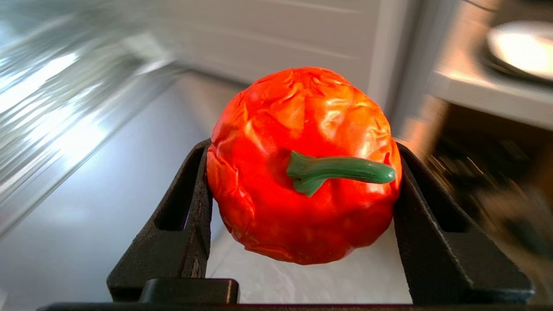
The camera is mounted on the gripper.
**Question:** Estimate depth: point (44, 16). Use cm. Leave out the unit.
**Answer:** 32.4

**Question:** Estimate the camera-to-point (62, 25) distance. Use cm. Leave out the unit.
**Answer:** 34.0

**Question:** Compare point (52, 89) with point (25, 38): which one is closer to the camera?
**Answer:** point (25, 38)

